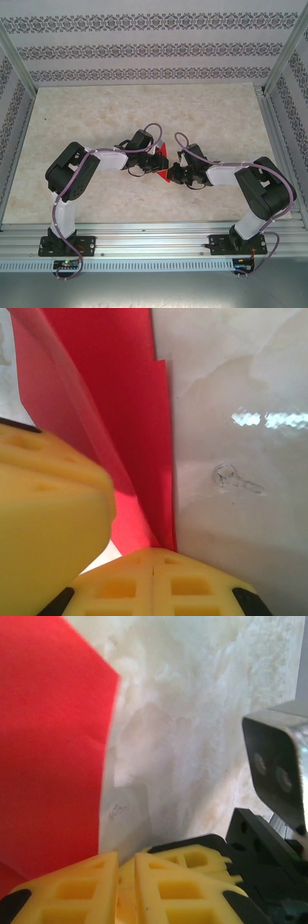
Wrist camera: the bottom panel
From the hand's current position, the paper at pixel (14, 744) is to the left.
